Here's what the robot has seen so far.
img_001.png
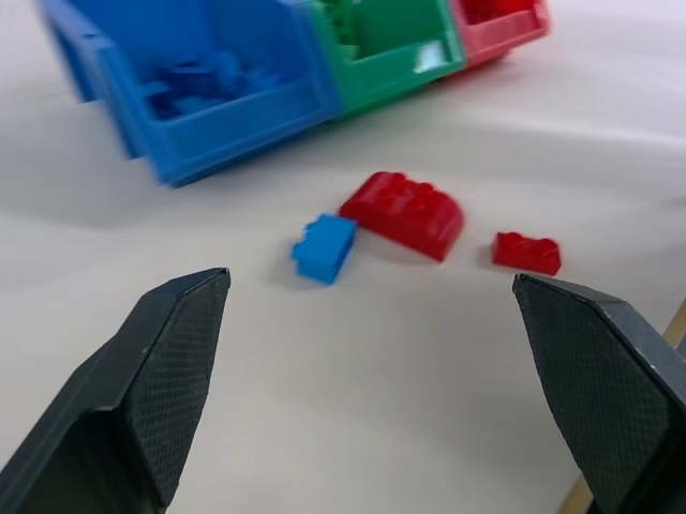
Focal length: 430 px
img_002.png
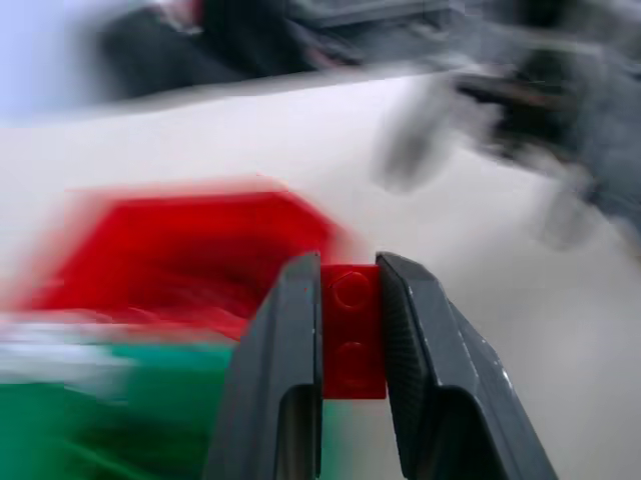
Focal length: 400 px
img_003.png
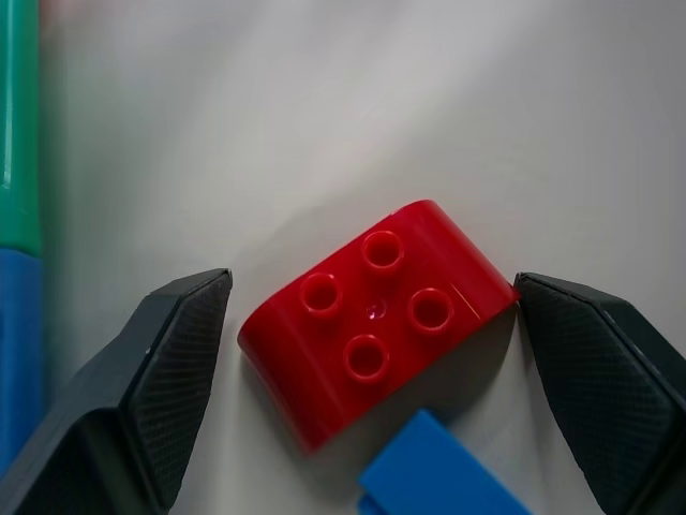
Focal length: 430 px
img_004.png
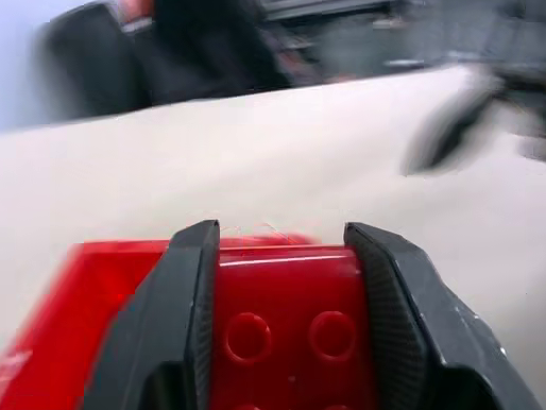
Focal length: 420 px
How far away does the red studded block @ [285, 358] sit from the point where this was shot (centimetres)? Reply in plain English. Along the camera's viewing axis, the red studded block @ [285, 358] is 7.6 centimetres out.
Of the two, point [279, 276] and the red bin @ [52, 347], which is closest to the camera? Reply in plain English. Looking at point [279, 276] and the red bin @ [52, 347], what sits nearer the lens is point [279, 276].
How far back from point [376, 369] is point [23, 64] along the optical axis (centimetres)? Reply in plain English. With point [376, 369] set to zero depth, point [23, 64] sits at 72.4 centimetres.
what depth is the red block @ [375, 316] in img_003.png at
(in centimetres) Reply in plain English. The red block @ [375, 316] in img_003.png has a depth from the camera of 8.9 centimetres.
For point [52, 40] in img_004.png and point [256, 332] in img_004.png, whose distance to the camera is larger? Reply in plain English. Between point [256, 332] in img_004.png and point [52, 40] in img_004.png, the one that lies farther from the camera is point [52, 40] in img_004.png.
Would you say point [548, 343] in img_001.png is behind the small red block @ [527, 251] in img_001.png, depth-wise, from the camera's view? no
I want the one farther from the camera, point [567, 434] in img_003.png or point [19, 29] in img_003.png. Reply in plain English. When point [567, 434] in img_003.png and point [19, 29] in img_003.png are compared by camera distance, the farther is point [19, 29] in img_003.png.
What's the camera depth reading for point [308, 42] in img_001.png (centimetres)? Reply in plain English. The distance between the lens and point [308, 42] in img_001.png is 25.0 centimetres.
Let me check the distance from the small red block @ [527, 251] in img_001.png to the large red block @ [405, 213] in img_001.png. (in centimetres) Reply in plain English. Between the small red block @ [527, 251] in img_001.png and the large red block @ [405, 213] in img_001.png, the distance is 6.3 centimetres.
